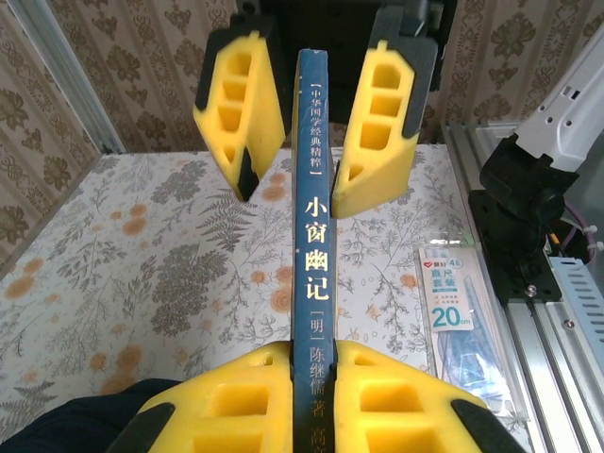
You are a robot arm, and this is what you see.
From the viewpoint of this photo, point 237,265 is 52.9 centimeters away.
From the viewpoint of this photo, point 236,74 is 15.3 centimeters away.
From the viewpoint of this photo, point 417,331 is 42.9 centimeters away.
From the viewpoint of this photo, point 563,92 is 36.2 centimeters away.
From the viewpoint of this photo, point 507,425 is 35.2 centimeters away.
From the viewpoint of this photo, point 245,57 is 14.9 centimeters away.
